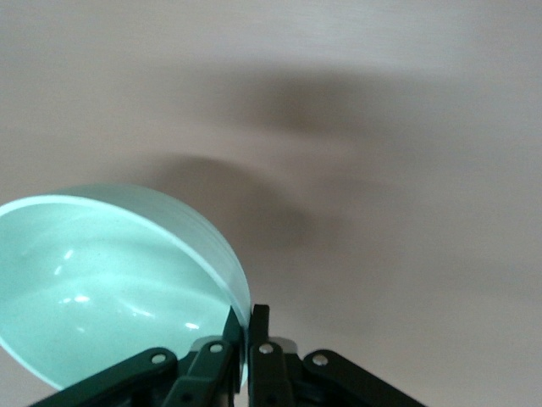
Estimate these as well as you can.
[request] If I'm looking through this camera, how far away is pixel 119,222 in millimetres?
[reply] About 170 millimeters
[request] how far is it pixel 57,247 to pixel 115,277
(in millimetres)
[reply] About 35 millimeters
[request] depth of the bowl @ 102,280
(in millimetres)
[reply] About 189 millimeters
